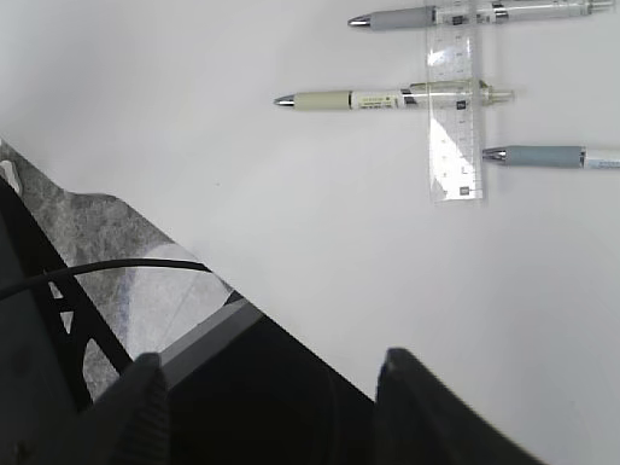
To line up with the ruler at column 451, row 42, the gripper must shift right.
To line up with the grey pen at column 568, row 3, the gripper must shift right.
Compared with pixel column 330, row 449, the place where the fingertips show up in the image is higher.
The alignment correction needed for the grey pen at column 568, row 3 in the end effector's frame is 17.2 cm to the right and 5.7 cm up.
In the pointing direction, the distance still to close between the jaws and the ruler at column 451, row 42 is 27.1 cm.
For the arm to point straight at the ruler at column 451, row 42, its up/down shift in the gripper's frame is 3.5 cm up.
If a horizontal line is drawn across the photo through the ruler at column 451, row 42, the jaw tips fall below it.
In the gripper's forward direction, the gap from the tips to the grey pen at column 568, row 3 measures 25.1 cm.
